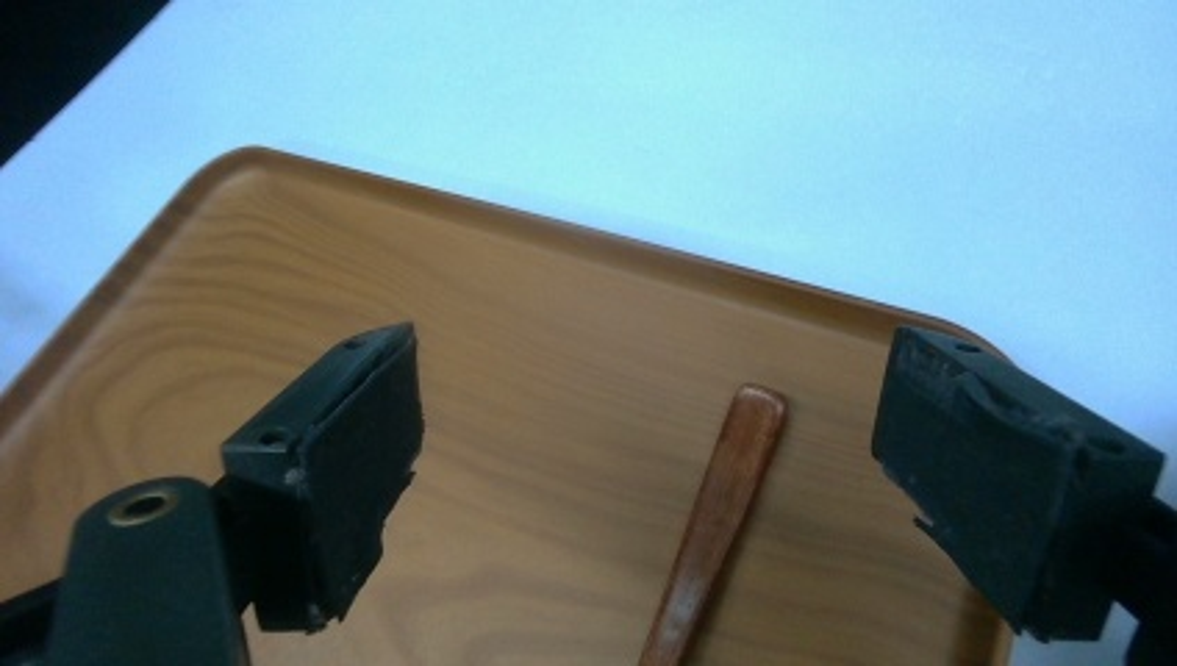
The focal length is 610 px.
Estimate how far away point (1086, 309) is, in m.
0.18
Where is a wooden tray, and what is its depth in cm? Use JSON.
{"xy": [595, 334], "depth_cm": 21.6}
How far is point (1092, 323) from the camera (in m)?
0.17
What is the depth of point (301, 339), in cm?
25.4
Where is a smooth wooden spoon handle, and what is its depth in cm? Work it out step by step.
Location: (753, 423)
Opposite edges: (690, 521), (734, 537)
Apparent span = sqrt((734 - 690)^2 + (537 - 521)^2) = 47 px
True span ≈ 1.3 cm
Depth = focal length * true span / apparent span = 610 * 1.3 / 47 = 16.9 cm
